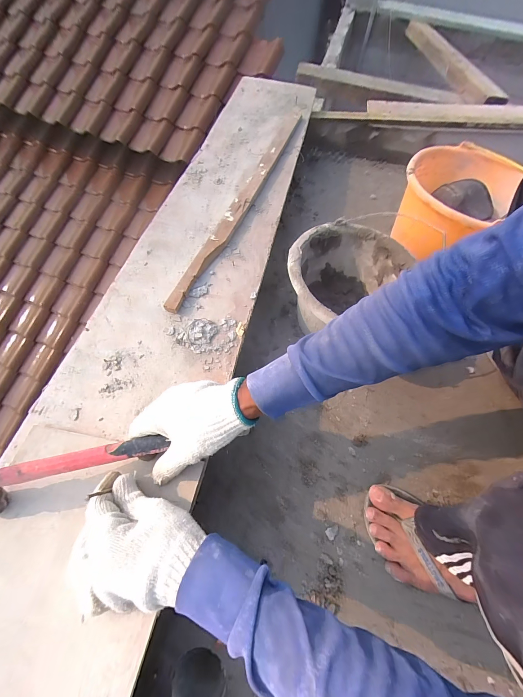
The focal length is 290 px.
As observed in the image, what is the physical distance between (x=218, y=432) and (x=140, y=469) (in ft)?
0.43

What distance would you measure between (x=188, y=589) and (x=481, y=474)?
53.6cm

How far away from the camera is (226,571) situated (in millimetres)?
260

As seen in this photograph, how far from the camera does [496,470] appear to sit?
20.75 inches

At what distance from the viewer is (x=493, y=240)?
24.4cm

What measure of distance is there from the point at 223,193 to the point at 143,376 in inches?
18.34

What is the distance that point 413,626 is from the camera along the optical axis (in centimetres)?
41.9

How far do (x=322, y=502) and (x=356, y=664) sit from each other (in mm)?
278

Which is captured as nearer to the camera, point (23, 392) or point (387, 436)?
point (387, 436)

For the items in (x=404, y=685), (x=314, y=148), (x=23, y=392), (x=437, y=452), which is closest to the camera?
(x=404, y=685)

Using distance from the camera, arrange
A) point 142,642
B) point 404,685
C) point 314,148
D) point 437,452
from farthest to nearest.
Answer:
point 314,148
point 437,452
point 142,642
point 404,685

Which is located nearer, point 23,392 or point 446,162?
point 446,162

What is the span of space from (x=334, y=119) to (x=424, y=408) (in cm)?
92.5

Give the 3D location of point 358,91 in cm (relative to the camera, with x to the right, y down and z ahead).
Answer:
(49.9, -132.3, 148.0)

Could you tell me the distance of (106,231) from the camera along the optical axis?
2.07 meters

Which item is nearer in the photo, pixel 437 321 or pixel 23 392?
pixel 437 321

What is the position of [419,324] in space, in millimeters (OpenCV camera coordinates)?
(152, -24, 277)

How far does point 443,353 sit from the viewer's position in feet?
0.96

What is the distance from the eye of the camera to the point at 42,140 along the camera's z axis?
6.592 feet

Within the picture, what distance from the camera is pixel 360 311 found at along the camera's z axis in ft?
0.98

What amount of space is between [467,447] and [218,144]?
0.88 m

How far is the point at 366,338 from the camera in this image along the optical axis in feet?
0.95

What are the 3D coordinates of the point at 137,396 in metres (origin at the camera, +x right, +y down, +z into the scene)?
(-0.181, 0.070, 0.418)
